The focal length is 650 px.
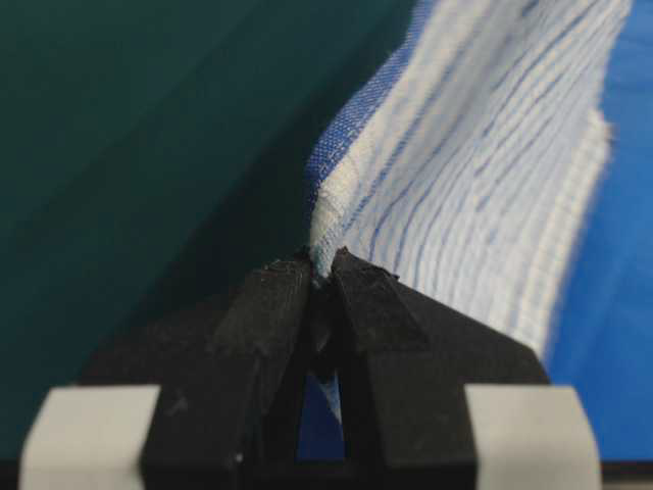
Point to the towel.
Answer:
(480,163)

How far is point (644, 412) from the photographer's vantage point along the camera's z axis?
0.321 meters

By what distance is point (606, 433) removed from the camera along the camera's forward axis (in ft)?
1.045

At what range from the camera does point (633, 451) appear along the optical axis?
31.1 centimetres

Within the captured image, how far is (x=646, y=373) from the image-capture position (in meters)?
0.333

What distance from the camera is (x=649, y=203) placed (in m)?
0.401

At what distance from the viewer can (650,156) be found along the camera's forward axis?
1.379 feet
